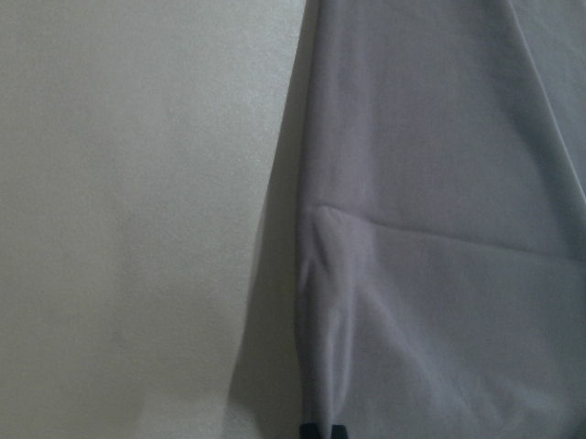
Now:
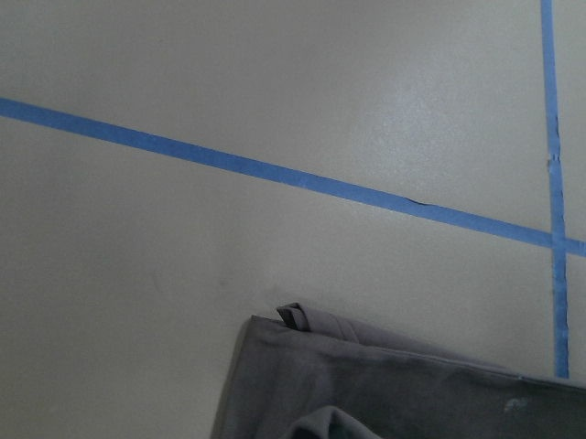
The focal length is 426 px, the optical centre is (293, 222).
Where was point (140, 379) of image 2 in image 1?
out of view
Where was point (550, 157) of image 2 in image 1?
out of view
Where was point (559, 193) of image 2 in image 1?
out of view
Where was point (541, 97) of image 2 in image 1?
out of view
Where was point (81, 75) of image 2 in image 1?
out of view
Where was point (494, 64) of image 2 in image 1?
out of view
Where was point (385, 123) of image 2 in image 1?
out of view
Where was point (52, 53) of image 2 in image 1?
out of view
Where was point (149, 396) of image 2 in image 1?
out of view
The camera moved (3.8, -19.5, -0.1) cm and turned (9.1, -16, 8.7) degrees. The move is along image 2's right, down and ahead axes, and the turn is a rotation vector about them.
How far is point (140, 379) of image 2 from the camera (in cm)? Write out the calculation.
Same point in image 1: out of view, so can't triangulate
Depth by eye ≈ 20.0 cm
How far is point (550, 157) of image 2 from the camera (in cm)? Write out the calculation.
Same point in image 1: out of view, so can't triangulate
Depth by eye ≈ 28.6 cm
